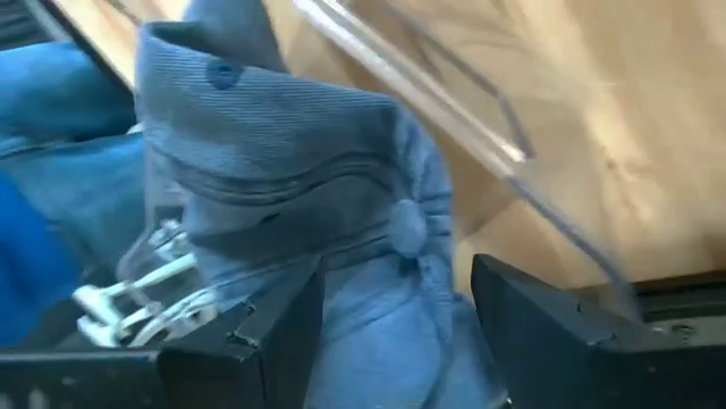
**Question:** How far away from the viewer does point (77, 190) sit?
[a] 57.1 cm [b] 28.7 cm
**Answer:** a

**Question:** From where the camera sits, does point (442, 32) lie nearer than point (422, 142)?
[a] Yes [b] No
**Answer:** b

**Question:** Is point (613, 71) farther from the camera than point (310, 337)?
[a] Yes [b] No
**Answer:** a

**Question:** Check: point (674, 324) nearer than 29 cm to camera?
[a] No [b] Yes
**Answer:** b

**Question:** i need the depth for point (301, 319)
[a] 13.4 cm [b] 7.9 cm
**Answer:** b

